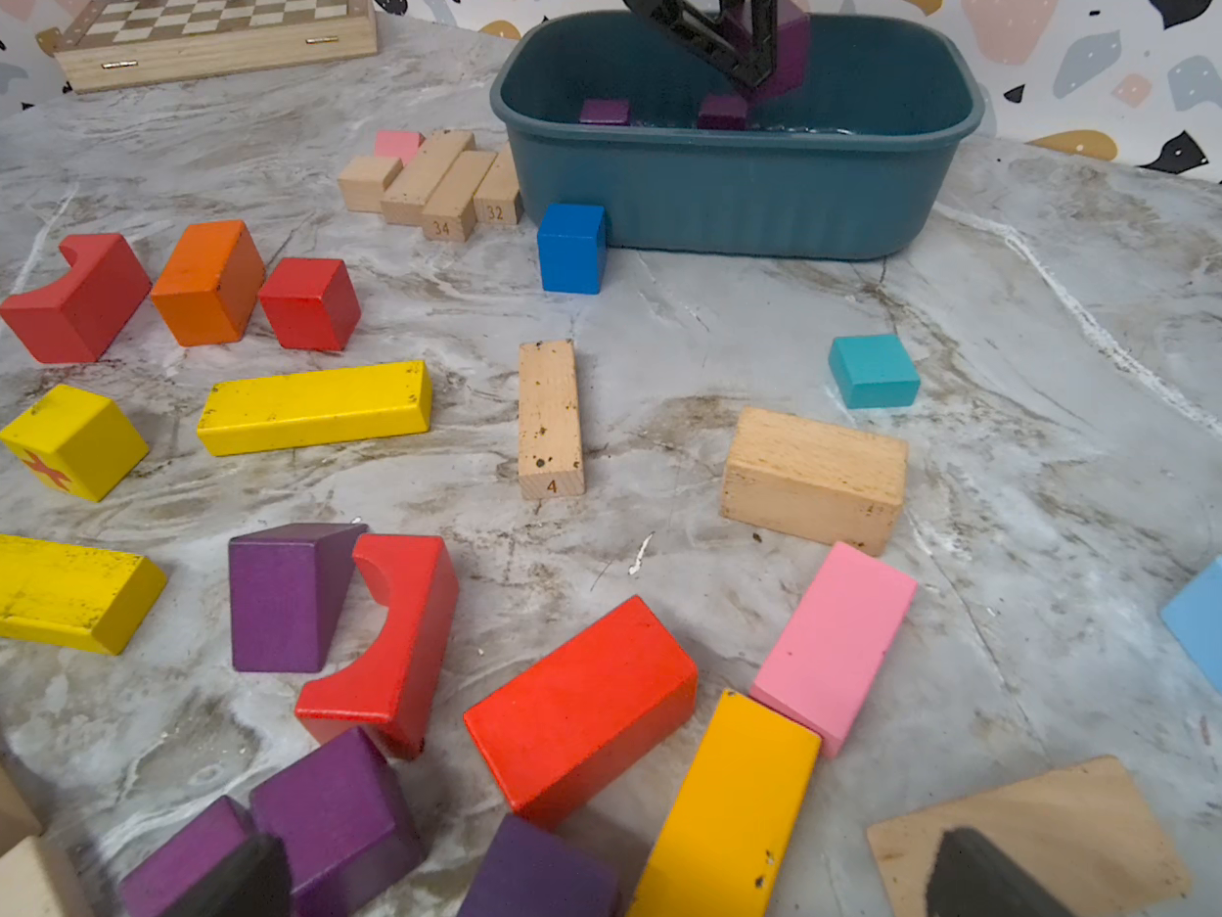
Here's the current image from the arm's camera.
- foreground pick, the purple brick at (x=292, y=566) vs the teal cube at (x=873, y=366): purple brick
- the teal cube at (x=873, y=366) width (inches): 1.3
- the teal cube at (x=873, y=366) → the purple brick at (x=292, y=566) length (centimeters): 23.3
